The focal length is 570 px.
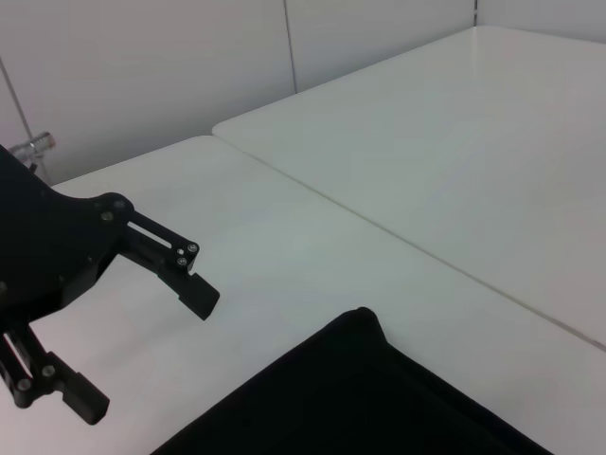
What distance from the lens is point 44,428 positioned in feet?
1.268

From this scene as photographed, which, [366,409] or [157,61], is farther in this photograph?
[157,61]

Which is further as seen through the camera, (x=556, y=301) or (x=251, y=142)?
(x=251, y=142)

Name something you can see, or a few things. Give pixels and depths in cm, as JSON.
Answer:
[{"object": "shirt", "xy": [379, 409], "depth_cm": 36.4}]

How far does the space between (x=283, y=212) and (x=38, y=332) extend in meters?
0.249

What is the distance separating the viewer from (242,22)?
819 mm

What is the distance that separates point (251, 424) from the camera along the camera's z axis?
36.5 centimetres

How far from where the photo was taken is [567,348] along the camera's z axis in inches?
15.54

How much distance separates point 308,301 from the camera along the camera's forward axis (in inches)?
18.31

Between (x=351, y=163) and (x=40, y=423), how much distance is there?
0.416 metres

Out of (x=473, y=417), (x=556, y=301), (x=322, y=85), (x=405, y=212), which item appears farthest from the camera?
(x=322, y=85)

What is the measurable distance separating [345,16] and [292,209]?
1.465 ft

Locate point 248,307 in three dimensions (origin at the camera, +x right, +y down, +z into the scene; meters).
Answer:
(-0.049, 0.064, 0.468)

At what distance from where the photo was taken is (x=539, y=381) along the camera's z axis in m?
0.373

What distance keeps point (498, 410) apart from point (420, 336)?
0.078 metres

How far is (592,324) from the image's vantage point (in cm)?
41.1

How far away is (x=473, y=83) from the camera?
0.840 metres

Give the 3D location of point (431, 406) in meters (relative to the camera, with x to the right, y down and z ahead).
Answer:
(0.077, 0.111, 0.361)
